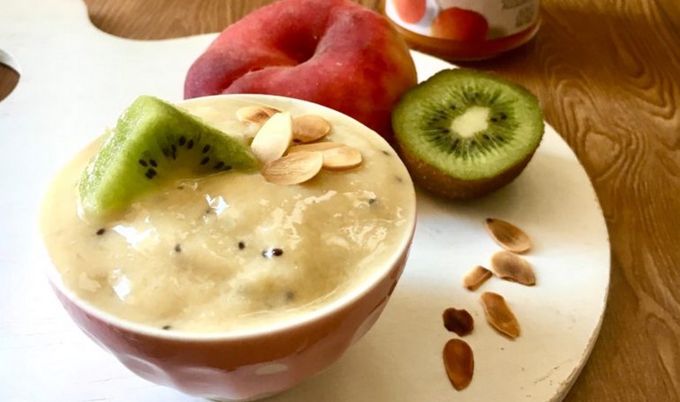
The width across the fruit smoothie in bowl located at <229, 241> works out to 10.7 cm.
